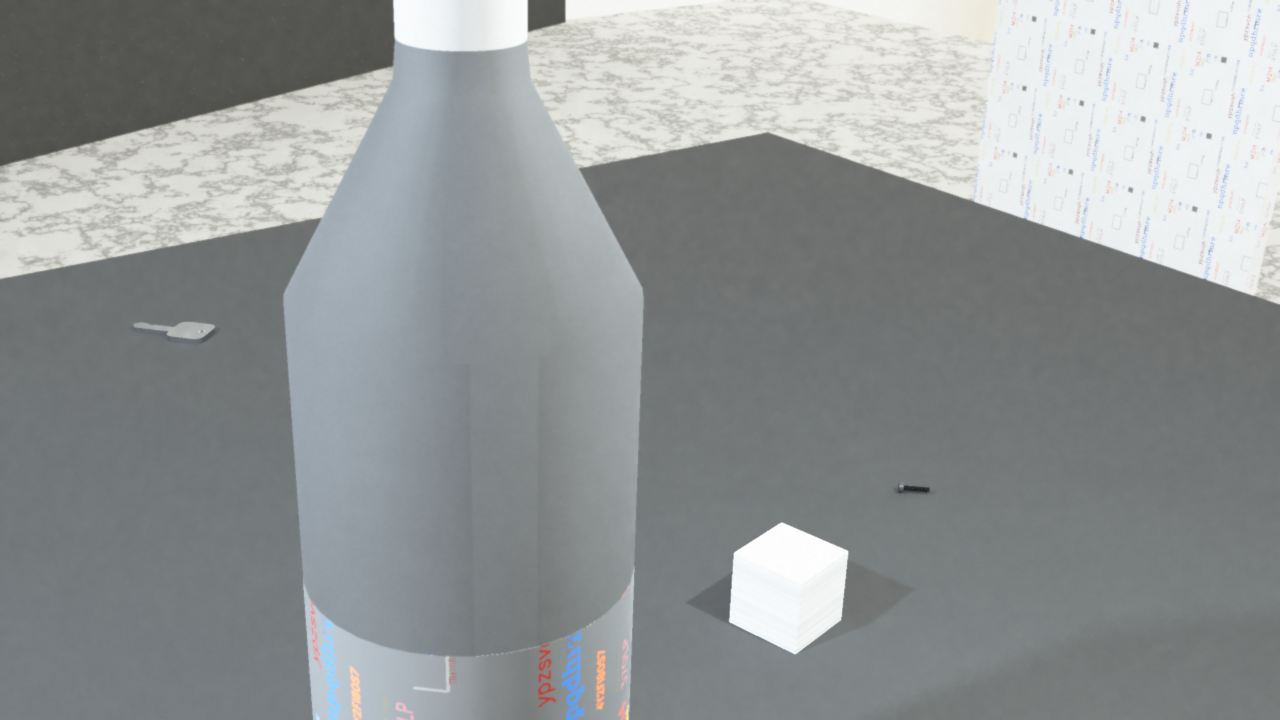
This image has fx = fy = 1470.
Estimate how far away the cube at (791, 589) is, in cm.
66.6
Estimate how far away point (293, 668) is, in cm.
60.3
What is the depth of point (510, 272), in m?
0.327
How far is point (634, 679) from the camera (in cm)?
60.4
